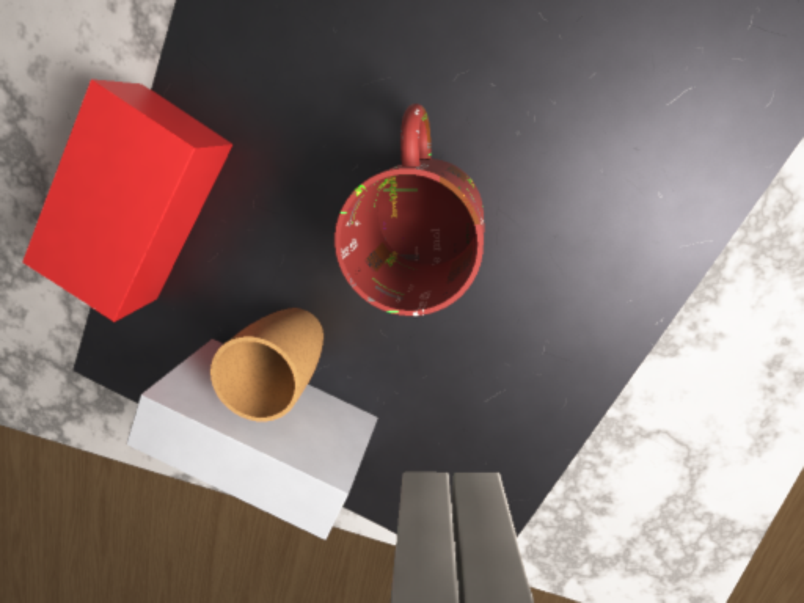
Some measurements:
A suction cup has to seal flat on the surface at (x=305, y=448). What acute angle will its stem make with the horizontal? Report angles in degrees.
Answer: 0
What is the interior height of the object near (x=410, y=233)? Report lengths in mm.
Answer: 98
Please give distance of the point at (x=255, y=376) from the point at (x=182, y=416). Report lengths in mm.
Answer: 62
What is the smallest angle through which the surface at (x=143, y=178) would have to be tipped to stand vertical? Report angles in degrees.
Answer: 90
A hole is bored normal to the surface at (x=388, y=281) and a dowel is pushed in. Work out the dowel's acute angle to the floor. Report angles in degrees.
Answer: 1
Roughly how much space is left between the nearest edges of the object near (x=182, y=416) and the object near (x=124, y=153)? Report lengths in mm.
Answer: 55
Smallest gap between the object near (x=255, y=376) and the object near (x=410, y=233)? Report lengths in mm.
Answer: 71
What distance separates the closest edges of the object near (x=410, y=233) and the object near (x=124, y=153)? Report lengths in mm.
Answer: 110
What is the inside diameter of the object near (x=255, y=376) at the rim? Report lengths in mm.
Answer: 55
